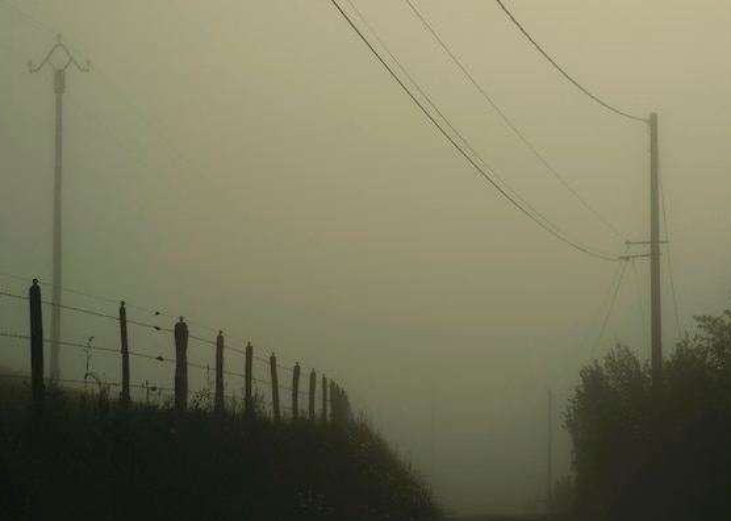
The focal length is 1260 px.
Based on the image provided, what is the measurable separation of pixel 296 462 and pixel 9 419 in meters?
7.21

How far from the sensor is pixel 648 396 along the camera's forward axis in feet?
120

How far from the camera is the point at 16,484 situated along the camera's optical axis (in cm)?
913

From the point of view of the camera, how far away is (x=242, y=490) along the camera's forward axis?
44.1ft

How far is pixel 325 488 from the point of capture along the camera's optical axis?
58.0 feet

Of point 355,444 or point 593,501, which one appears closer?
point 355,444

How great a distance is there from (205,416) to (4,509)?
7.33m

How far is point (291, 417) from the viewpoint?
23.5m

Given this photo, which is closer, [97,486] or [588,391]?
[97,486]

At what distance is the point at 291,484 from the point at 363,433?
16522 mm

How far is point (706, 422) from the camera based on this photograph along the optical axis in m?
28.7

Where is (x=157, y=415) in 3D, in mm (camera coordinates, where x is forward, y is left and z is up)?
(14534, 2407, -1784)

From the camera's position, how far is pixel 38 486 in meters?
9.35

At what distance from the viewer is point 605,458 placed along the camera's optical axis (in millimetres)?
42013

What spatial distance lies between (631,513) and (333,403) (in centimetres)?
863

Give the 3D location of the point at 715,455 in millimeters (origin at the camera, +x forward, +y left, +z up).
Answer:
(27173, -7550, -4208)

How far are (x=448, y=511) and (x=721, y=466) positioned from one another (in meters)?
18.7

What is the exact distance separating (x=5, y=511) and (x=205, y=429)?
20.5ft

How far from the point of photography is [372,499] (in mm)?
20185

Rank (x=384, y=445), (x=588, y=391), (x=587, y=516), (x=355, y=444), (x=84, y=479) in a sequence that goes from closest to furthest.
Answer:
(x=84, y=479) < (x=355, y=444) < (x=384, y=445) < (x=587, y=516) < (x=588, y=391)

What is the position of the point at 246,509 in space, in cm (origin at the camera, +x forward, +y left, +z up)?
(1266, 120, -251)

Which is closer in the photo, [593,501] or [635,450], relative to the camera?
[635,450]

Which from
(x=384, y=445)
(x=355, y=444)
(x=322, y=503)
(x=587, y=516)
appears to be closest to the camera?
(x=322, y=503)
